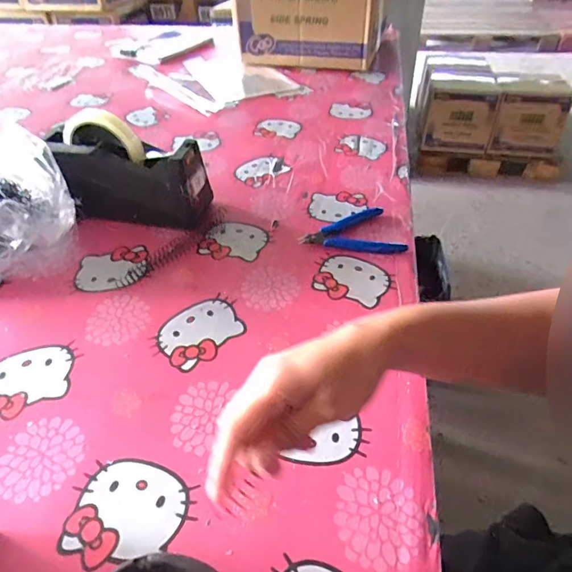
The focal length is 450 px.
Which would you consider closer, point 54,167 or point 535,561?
point 535,561

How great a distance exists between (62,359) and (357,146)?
54.3 cm

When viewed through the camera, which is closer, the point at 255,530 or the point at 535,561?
the point at 255,530

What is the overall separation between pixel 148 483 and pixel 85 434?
0.072 m

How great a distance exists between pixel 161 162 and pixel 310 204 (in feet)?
0.653

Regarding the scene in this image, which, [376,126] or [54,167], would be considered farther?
[376,126]

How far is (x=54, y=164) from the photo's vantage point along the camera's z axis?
0.516 meters

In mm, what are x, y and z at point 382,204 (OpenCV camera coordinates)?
(130, -109, 607)

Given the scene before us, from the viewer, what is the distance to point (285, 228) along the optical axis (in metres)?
0.569

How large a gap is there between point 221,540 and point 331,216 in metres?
0.400

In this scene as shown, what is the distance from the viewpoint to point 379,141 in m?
0.736

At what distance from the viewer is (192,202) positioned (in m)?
0.544

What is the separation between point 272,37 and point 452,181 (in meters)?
1.561

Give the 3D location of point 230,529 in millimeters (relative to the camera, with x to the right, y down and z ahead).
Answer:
(-39, 169, 315)

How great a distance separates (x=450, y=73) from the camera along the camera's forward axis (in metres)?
2.287

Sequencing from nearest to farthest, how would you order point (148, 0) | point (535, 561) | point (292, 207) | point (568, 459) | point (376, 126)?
point (535, 561) < point (292, 207) < point (376, 126) < point (568, 459) < point (148, 0)

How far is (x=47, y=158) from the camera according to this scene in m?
0.518

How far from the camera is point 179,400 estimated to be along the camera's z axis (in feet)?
1.273

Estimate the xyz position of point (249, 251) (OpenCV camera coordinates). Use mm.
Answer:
(-44, -42, 538)

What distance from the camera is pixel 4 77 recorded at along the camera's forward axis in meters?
1.007

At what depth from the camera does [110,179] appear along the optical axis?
0.541 metres

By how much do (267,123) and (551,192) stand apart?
189.7cm

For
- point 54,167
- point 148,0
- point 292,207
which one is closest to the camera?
point 54,167
